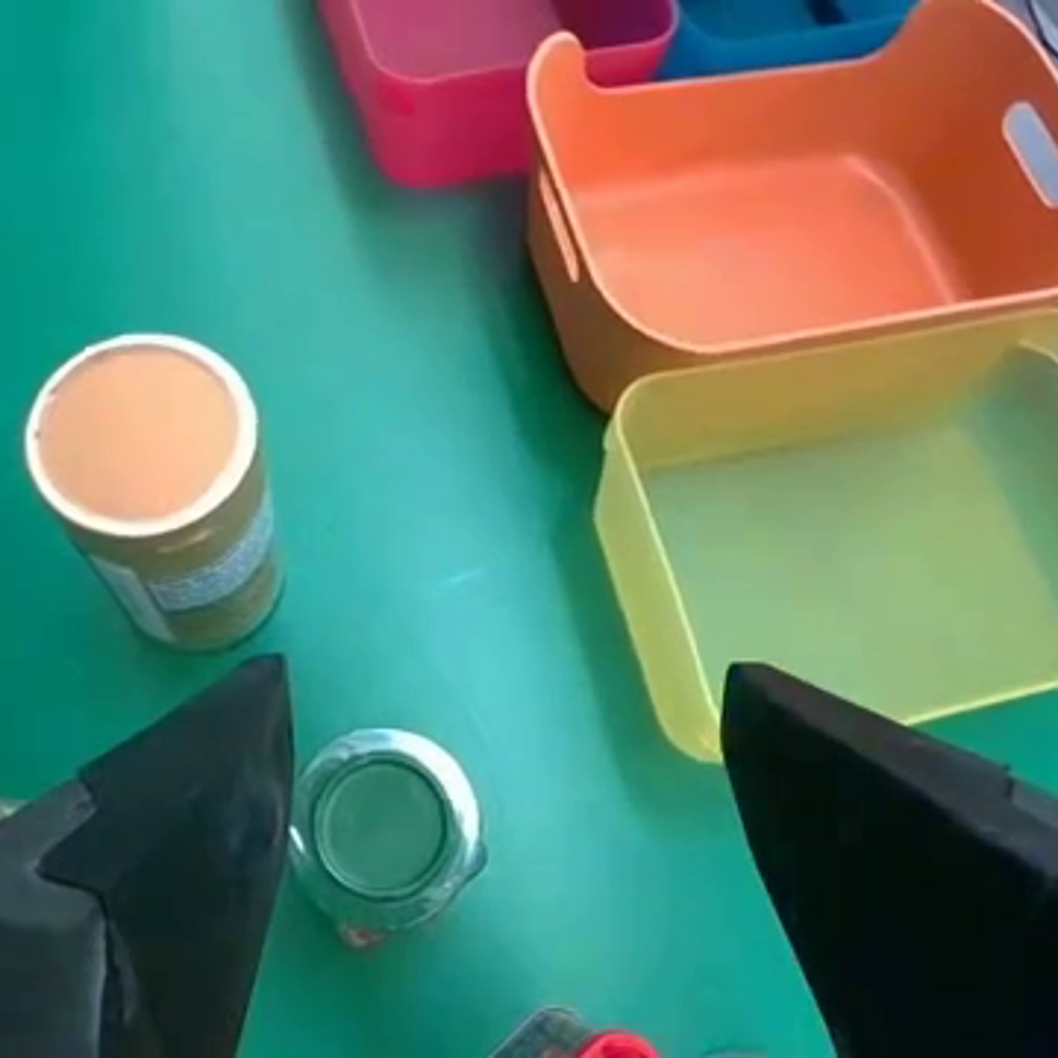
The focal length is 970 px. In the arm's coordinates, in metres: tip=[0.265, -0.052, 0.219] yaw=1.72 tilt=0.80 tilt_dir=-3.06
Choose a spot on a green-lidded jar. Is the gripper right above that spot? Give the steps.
Green-lidded jar: at (386, 818)
Spot straight below the gripper: (437, 839)
Offset right in the picture: about -0.011 m
Offset up in the picture: about 0.005 m
Picture right, in the arm's axes = (cos(yaw), sin(yaw)) = (cos(1.72), sin(1.72)) = (-0.149, 0.989)
Picture up, in the arm's axes = (-sin(yaw), cos(yaw)) = (-0.989, -0.149)
Move = offset right * picture right + offset up * picture up = -0.011 * (-0.149, 0.989) + 0.005 * (-0.989, -0.149) = (-0.003, -0.012) m
Target = tip + move = (0.265, -0.052) + (-0.003, -0.012) = (0.262, -0.064) m
Length of the move = sqrt((-0.003)^2 + (-0.012)^2) = 0.012 m
Lined up (within 0.02 m)? 0.012 < 0.02, so yes
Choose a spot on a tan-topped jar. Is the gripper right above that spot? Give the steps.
Tan-topped jar: at (142, 454)
Spot straight below the gripper: (437, 839)
Offset right in the picture: about -0.074 m
Offset up in the picture: about 0.091 m
Picture right, in the arm's axes = (cos(yaw), sin(yaw)) = (cos(1.72), sin(1.72)) = (-0.149, 0.989)
Picture up, in the arm's axes = (-sin(yaw), cos(yaw)) = (-0.989, -0.149)
Move = offset right * picture right + offset up * picture up = -0.074 * (-0.149, 0.989) + 0.091 * (-0.989, -0.149) = (-0.079, -0.087) m
Target = tip + move = (0.265, -0.052) + (-0.079, -0.087) = (0.186, -0.139) m
Length of the move = sqrt((-0.079)^2 + (-0.087)^2) = 0.118 m
Lined up (within 0.02 m)? 0.118 >= 0.02, so no
